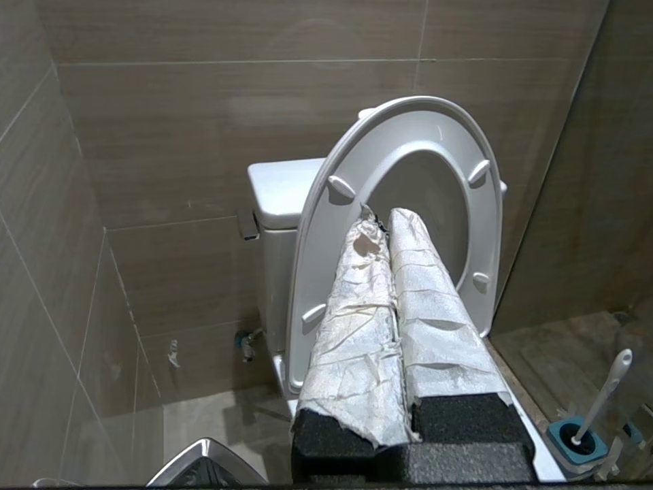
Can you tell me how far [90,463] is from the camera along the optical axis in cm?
59.7

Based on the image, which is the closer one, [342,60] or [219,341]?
[342,60]

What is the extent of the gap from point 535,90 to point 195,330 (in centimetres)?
97.0

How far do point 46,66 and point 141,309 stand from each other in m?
0.544

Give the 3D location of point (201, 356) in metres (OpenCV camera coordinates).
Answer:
(-0.326, 0.292, 1.162)

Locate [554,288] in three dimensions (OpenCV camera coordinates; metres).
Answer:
(0.714, 0.135, 1.347)

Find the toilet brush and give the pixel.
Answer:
(601, 395)

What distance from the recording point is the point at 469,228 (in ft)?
2.323

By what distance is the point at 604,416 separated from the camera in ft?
3.131

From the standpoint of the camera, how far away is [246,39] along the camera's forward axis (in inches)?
29.25

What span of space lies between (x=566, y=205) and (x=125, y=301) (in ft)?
3.694

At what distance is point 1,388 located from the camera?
399mm

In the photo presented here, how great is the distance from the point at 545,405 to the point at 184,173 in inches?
44.06

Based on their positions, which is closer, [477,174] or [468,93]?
[477,174]

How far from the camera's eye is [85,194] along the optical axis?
0.766 metres

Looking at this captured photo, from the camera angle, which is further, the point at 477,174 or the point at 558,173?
the point at 558,173

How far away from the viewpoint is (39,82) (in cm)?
61.4

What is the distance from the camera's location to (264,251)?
27.08 inches
